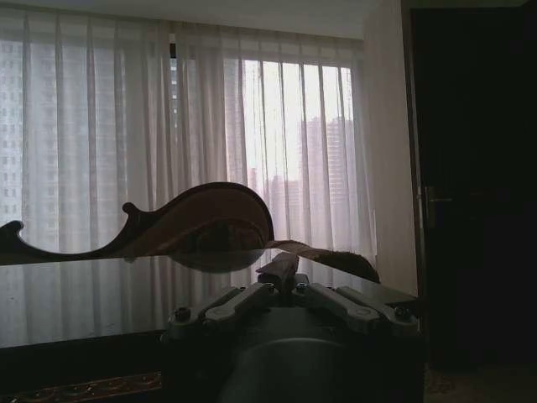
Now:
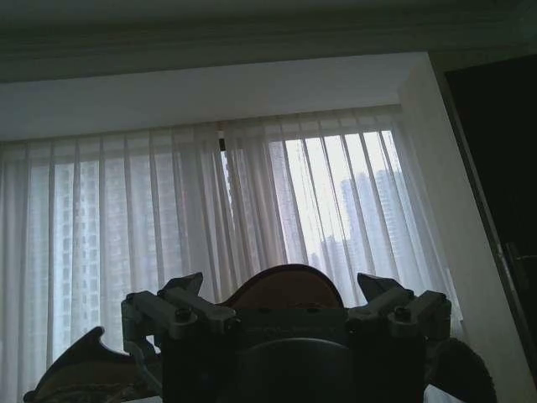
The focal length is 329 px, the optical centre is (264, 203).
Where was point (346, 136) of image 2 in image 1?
[305, 66]
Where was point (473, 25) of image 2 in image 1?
out of view
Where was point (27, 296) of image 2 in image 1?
out of view
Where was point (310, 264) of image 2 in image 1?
[248, 185]
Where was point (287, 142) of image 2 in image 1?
[243, 60]
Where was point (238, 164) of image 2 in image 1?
[188, 76]
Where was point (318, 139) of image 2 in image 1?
[276, 64]
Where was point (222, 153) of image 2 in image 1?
[172, 60]
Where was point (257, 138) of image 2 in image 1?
[212, 50]
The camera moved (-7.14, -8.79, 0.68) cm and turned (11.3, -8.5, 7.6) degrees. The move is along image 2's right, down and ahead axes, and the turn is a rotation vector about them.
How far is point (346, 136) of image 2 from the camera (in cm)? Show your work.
In image 1: (305, 66)
Lens distortion: small
Without the rotation = (305, 66) rotated by (-11.3, 8.5, -7.6) degrees = (338, 128)
Disparity in x = 338 - 346 = -8 px, too small to triangulate
Estimated depth ~ 283.3 cm
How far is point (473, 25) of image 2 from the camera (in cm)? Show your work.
In image 1: out of view, so can't triangulate
Estimated depth ~ 208.9 cm
